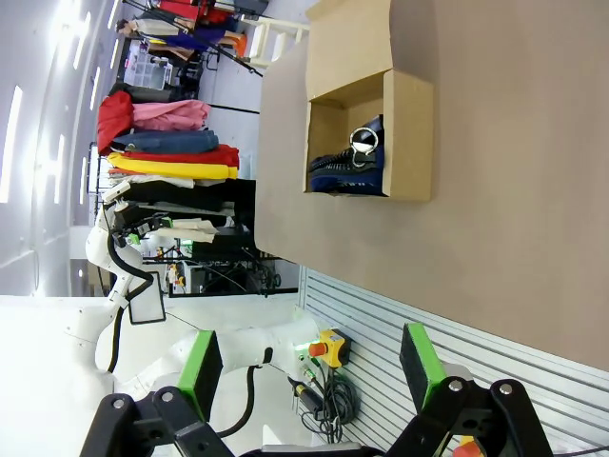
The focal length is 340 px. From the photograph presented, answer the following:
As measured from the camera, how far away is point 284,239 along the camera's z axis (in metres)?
0.92

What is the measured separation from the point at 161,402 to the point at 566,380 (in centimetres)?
54.7

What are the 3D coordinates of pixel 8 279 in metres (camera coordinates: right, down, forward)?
(-2.822, 0.416, 2.371)

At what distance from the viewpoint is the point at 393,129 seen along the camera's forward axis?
0.43 metres

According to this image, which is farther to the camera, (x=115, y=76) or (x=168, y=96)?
(x=115, y=76)

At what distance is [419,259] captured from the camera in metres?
0.51

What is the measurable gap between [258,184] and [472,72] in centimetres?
78.6

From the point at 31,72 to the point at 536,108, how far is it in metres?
4.09

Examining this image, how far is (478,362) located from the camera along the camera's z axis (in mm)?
532

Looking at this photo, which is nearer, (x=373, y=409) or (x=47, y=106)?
(x=373, y=409)

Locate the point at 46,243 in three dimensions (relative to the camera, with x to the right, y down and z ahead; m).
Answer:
(-3.532, 0.105, 3.761)

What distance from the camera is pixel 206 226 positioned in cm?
200.2

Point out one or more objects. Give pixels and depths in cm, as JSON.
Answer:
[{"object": "pouch", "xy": [347, 171], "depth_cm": 48.6}, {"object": "box", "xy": [409, 133], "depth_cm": 45.1}]

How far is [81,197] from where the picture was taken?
5645 mm

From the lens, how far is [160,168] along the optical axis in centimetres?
178.9

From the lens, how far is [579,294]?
0.28m

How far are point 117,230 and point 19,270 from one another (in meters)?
3.18

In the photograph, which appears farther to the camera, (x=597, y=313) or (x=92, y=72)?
(x=92, y=72)
